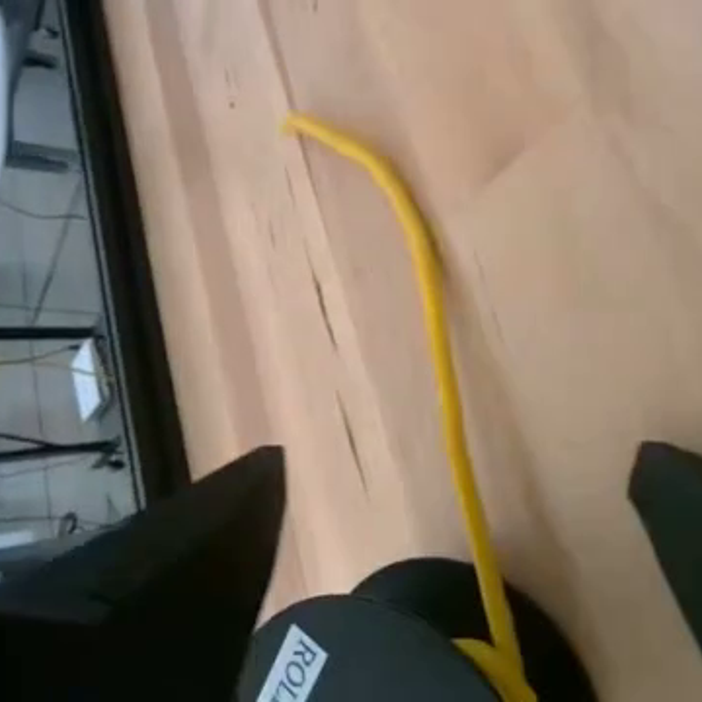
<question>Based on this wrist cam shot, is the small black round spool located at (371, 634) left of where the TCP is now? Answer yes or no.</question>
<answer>Yes.</answer>
